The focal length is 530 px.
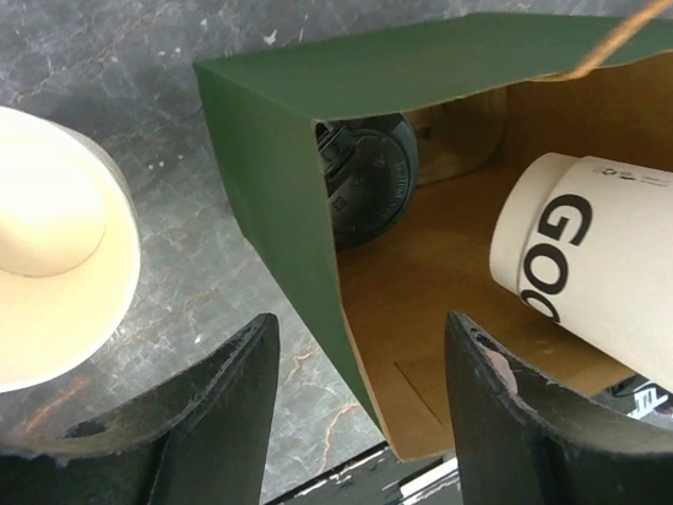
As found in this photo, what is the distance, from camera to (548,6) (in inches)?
17.73

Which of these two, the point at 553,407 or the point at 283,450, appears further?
the point at 283,450

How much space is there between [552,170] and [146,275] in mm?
291

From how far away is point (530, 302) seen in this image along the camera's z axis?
21.3cm

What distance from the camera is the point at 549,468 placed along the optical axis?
6.3 cm

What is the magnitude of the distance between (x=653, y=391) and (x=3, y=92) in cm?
67.5

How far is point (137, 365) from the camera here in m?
0.397

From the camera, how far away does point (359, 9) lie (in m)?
0.399

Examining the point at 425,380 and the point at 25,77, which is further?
the point at 25,77

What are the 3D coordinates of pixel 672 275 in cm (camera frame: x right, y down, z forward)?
(10.6, 0.7, 16.0)

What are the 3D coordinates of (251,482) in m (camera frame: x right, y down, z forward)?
(-0.018, 0.049, 0.114)

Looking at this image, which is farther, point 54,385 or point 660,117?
point 54,385

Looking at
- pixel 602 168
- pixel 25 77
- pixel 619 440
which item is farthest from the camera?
pixel 25 77

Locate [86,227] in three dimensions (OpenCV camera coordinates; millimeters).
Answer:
(-122, -12, 265)

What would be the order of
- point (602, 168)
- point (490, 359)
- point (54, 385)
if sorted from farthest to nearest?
point (54, 385)
point (602, 168)
point (490, 359)

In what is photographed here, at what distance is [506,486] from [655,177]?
5.89 inches

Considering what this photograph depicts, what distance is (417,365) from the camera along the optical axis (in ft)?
0.701

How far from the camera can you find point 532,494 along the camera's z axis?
0.226ft

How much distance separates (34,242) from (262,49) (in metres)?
0.207

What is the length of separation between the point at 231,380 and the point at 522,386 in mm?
51

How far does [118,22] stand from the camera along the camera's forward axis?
35.1cm

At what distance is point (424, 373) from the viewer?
0.210 m

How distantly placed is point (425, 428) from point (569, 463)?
0.131 meters
